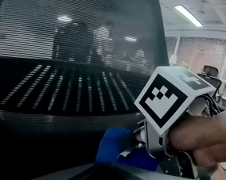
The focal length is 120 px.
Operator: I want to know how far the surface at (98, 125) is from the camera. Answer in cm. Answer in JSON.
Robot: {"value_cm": 30.6}
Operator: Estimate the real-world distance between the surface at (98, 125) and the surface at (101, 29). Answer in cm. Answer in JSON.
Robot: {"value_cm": 24.3}
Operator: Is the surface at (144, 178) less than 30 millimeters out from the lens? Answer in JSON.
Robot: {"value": false}
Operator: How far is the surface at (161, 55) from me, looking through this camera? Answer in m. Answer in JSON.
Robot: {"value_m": 0.336}
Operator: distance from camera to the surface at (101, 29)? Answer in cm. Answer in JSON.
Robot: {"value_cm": 27.6}
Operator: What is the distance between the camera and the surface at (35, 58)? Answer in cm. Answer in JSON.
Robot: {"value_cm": 20.8}
